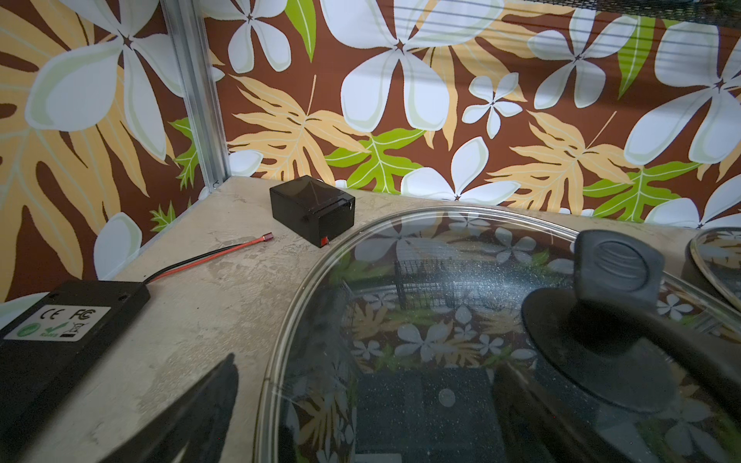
What lateral offset separates the small black box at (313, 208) from the gripper's fingertips (cm)? Format: JSON Positive means right.
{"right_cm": -6.7}
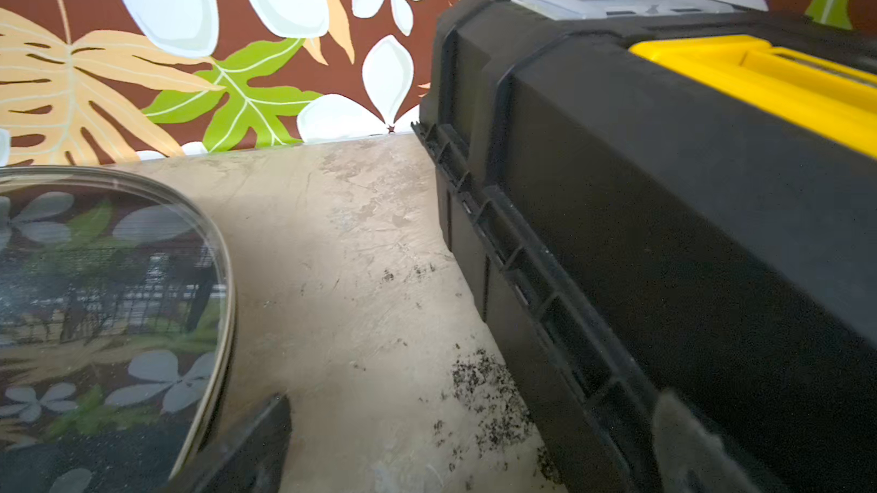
What lateral offset separates the black toolbox at (738, 218) from the gripper's fingertips (cm)? Format: JSON Use signs: + is right.
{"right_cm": 5.9}
